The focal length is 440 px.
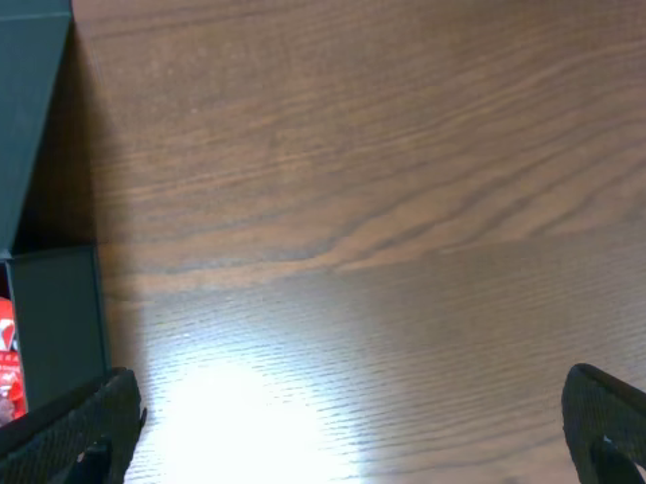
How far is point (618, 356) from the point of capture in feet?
1.020

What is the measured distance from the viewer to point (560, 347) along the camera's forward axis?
0.314m

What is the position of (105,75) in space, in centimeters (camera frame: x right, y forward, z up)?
(-15.7, 32.2, 12.1)

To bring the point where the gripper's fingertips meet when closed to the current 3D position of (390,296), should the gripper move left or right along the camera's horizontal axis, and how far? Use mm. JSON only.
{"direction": "right", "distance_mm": 46}

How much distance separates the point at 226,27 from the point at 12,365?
0.857ft

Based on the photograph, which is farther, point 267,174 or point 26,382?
point 267,174

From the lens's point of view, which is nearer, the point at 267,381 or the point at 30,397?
the point at 30,397

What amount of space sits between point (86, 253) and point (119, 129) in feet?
0.307

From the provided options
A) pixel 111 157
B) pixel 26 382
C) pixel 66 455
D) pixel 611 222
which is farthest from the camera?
pixel 111 157

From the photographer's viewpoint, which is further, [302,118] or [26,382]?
[302,118]

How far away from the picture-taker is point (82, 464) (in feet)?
0.285

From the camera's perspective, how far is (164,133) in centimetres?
32.3

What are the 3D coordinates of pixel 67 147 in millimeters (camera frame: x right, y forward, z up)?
(-188, 330, 70)

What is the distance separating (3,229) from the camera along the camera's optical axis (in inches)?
9.75

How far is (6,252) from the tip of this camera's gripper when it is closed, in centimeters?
23.1

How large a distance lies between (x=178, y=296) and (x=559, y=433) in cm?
30.6

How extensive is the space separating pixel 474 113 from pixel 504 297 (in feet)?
0.443

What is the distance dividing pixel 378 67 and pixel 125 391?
274 millimetres

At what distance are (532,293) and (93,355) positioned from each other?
324 mm

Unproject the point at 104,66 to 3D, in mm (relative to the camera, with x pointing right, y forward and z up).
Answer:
(-158, 321, 127)

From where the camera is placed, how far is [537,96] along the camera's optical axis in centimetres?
29.8

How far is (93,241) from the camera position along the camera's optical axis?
33.5 cm

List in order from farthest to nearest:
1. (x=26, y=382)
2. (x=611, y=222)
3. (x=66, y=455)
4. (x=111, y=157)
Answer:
(x=111, y=157)
(x=611, y=222)
(x=26, y=382)
(x=66, y=455)

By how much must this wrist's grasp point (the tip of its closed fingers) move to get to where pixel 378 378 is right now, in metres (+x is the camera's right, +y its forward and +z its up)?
(0.038, 0.233, -0.068)

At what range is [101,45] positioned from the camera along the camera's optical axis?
32.0 centimetres

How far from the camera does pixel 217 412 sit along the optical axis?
1.118ft

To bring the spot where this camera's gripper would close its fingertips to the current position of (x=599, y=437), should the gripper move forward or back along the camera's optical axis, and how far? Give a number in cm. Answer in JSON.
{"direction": "back", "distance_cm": 1.9}
